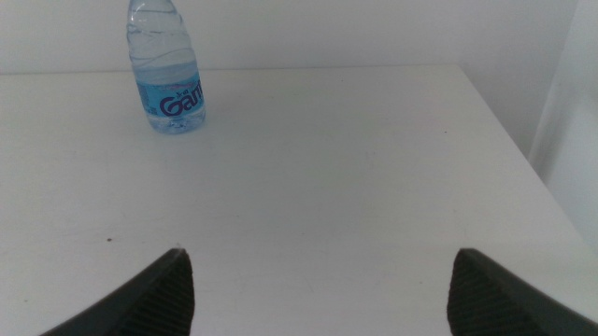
Prompt: State the distance between the gripper fingertips and the bottle at column 161, row 50.
A. 222 mm B. 617 mm C. 370 mm
Response: C

